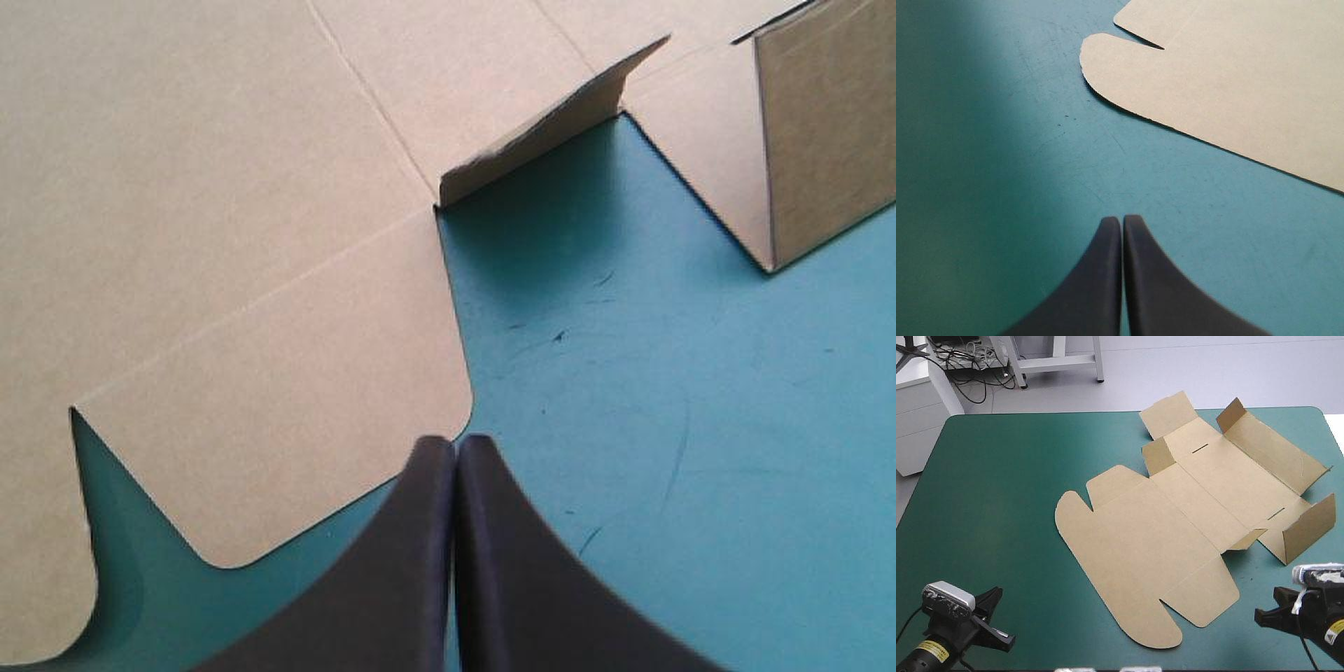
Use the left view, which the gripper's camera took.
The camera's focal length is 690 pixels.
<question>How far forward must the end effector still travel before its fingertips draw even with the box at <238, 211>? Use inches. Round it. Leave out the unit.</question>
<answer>9</answer>
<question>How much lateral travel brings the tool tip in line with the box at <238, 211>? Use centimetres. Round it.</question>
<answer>left by 10</answer>
